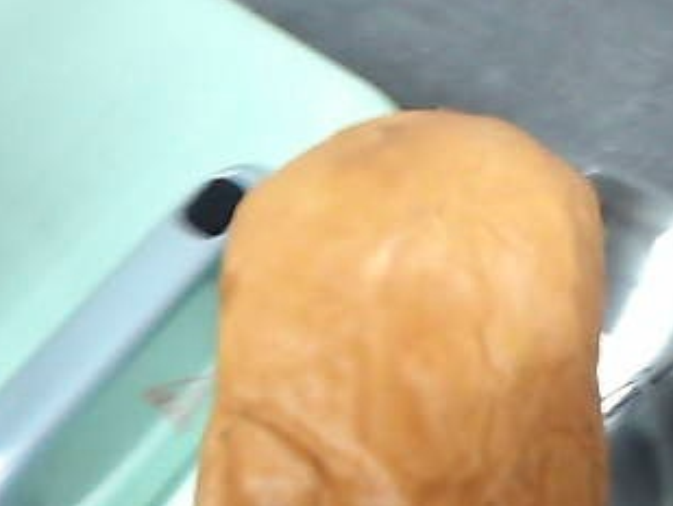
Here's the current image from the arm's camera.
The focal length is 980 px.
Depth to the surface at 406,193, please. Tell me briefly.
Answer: I'd say 4.3 inches.
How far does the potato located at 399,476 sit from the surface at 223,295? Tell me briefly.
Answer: That's roughly 1.3 inches.
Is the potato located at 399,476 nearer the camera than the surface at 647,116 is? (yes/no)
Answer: yes
